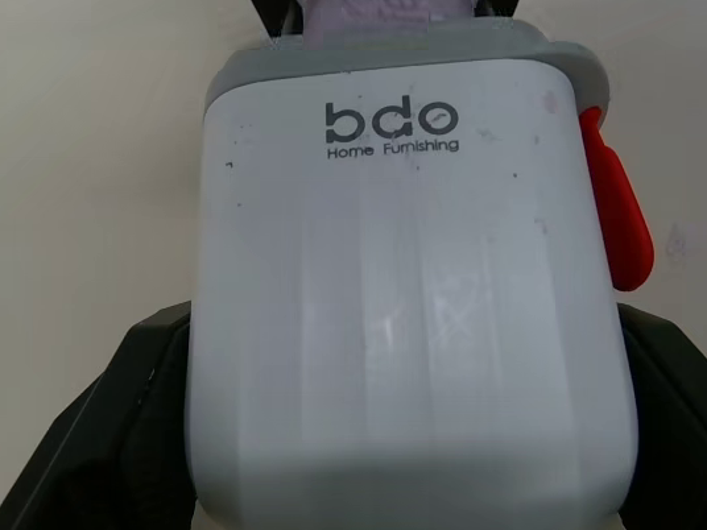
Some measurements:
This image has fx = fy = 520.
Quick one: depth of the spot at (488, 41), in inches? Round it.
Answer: about 3 in
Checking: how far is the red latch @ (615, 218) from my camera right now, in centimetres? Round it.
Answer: about 9 cm
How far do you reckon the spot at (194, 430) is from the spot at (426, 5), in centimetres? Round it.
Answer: about 8 cm
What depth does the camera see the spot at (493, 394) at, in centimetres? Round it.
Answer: about 6 cm
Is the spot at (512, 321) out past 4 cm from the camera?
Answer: yep
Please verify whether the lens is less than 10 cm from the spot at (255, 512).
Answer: yep
